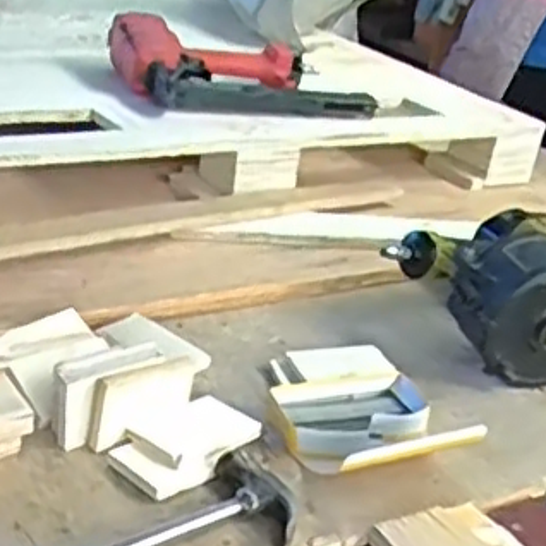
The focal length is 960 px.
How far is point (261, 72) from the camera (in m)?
1.25
